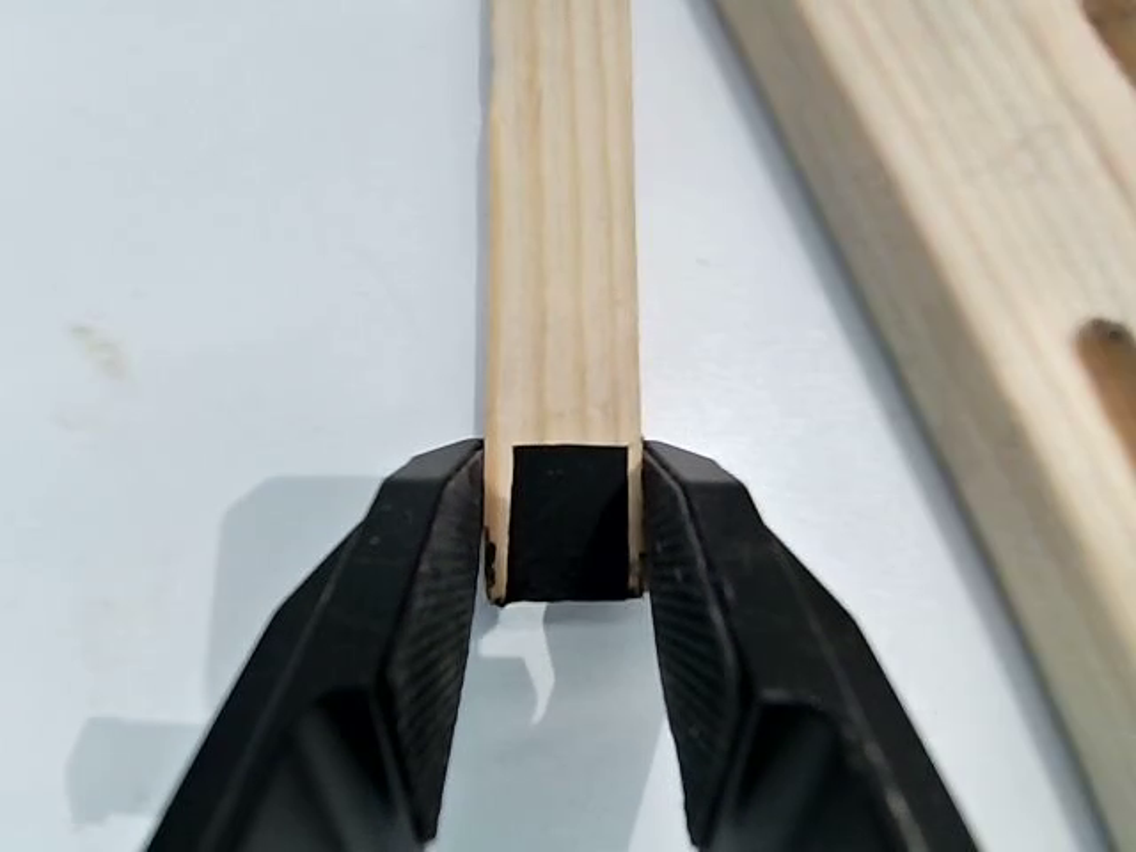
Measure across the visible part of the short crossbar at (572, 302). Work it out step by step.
Physical size: about 2.7 cm
Edge pixels: (489, 302), (636, 302)
Apparent size = 636 - 489 = 147 px
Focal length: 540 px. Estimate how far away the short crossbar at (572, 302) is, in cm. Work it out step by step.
Depth = focal length * physical size / apparent size = 540 * 2.7 / 147 = 9.9 cm
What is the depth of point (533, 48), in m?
0.11
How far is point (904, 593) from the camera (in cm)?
10.8
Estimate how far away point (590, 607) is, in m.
0.10
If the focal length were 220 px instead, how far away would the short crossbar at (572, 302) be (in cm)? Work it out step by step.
Depth = focal length * physical size / apparent size = 220 * 2.7 / 147 = 4.0 cm
